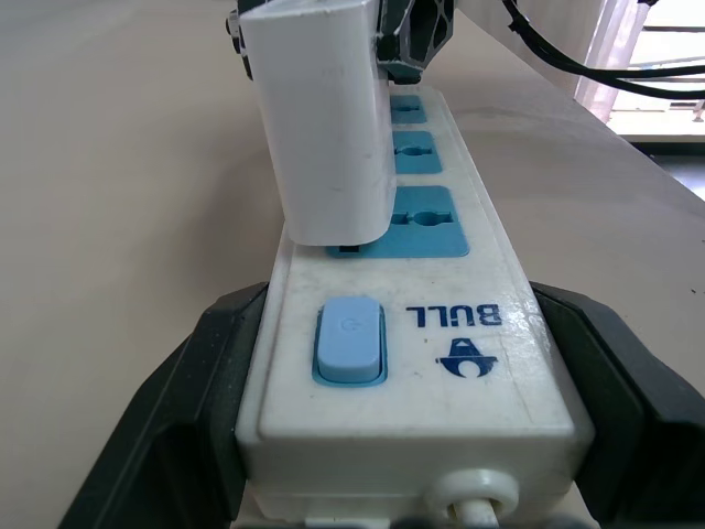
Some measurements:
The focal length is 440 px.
What's the range from the camera to the switch at (349, 343) (centimetres)? Tell me briefly.
Answer: Close to 7.5 centimetres.
What's the camera's distance to the spot at (541, 319) (centimetres)? Answer in a sentence.
Answer: That's 8.2 centimetres.
i need the depth for the spot at (364, 374)
(Unit: centimetres) Tell me briefly.
Answer: Roughly 7.2 centimetres.
How far do you reckon the switch at (349, 343) is from the spot at (364, 407) (centimetres)? Tell me briefly.
Answer: Straight line: 1.1 centimetres.
The spot at (516, 313) and the white charger at (320, 121): distance (centimetres)? Tell me briefly.
Answer: approx 5.1 centimetres
